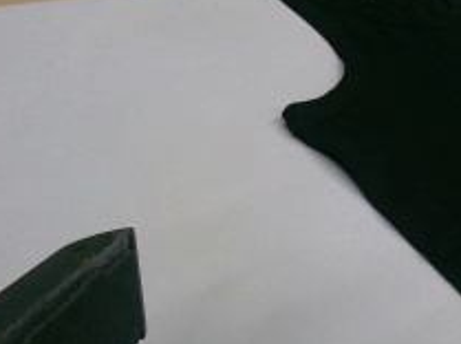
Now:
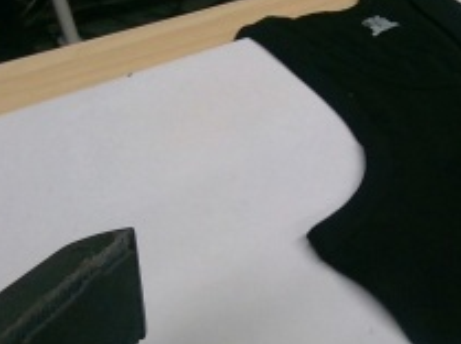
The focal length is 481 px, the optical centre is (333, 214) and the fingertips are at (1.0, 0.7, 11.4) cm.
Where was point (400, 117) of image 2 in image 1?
[381, 44]
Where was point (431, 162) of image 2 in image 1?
[406, 78]
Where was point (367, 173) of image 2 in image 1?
[344, 80]
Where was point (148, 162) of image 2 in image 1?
[142, 52]
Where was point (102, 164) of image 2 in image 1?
[98, 49]
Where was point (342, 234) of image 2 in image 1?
[317, 116]
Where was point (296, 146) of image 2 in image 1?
[282, 55]
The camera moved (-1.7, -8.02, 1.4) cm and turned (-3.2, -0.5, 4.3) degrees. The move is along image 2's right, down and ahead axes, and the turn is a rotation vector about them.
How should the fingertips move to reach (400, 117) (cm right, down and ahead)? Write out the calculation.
Same point in image 1: (381, 44)
Lens distortion: small
Corrected for the turn = (381, 44) rotated by (3.2, 0.5, -4.3) degrees = (372, 10)
Shift in y = 10 - 117 = -107 px
Pixels from centre = 10 - 214 = -204 px
Depth = (focal length * move down - pixels from centre * move ahead) / shift = (481 * (-8.02) - (-204) * 1.4) / (-107) = (-3857.62 - (-285.6)) / (-107) = -3572.02 / (-107) = 33.4 cm
Right of the camera = (x - centre x) * depth / focal length = (400 - 333) * 33.4 / 481 = 4.7 cm
Down from the camera = (y - centre y) * depth / focal length = (117 - 214) * 33.4 / 481 = -6.7 cm
Offset = (right, down, depth) - fingertips = (4.7, -6.7, 33.4) - (1.0, 0.7, 11.4) = (3.7, -7.4, 22.0) cm
Would closing now pinch that exact spot? no
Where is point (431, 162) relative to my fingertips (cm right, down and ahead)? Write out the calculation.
Same point in image 1: (406, 78)
Lens distortion: small
Corrected for the turn = (406, 78) rotated by (3.2, 0.5, -4.3) degrees = (400, 43)
Shift in y = 43 - 162 = -119 px
Pixels from centre = 43 - 214 = -171 px
Depth = (focal length * move down - pixels from centre * move ahead) / shift = (481 * (-8.02) - (-171) * 1.4) / (-119) = (-3857.62 - (-239.4)) / (-119) = -3618.22 / (-119) = 30.4 cm
Right of the camera = (x - centre x) * depth / focal length = (431 - 333) * 30.4 / 481 = 6.2 cm
Down from the camera = (y - centre y) * depth / focal length = (162 - 214) * 30.4 / 481 = -3.3 cm
Offset = (right, down, depth) - fingertips = (6.2, -3.3, 30.4) - (1.0, 0.7, 11.4) = (5.2, -4.0, 19.0) cm
Would closing now pinch that exact spot? no
